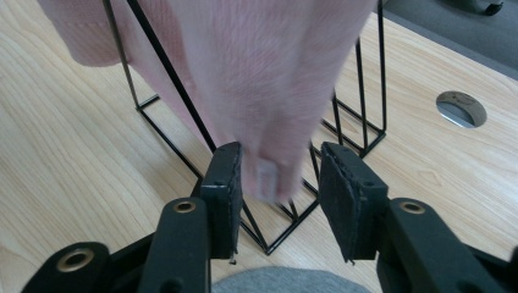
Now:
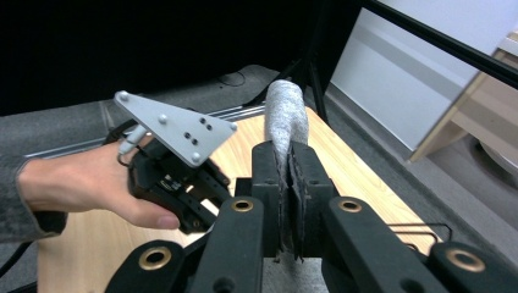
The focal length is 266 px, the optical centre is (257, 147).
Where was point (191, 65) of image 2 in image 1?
out of view
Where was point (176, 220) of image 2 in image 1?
moved
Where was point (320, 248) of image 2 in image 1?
on the gripper
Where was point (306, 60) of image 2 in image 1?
out of view
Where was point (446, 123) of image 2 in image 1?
out of view
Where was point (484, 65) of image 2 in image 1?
out of view
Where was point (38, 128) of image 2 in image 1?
out of view
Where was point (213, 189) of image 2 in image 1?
moved
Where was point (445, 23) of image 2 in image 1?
out of view
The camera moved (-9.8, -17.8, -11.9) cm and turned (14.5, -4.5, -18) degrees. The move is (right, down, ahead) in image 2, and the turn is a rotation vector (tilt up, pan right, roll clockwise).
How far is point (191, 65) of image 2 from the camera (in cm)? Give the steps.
In image 1: out of view, so can't triangulate
Depth ≈ 148.4 cm
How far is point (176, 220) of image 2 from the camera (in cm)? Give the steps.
In image 1: it moved, so can't triangulate
Depth ≈ 22.3 cm
